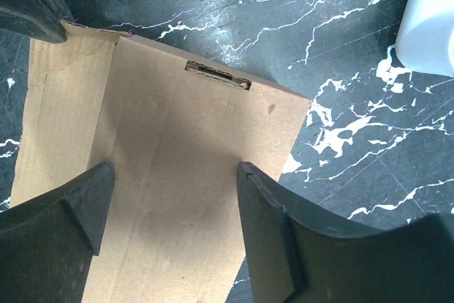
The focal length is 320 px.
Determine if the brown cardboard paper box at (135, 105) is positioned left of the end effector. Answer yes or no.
yes

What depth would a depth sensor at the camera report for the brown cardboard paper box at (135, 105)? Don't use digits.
one hundred forty-two millimetres

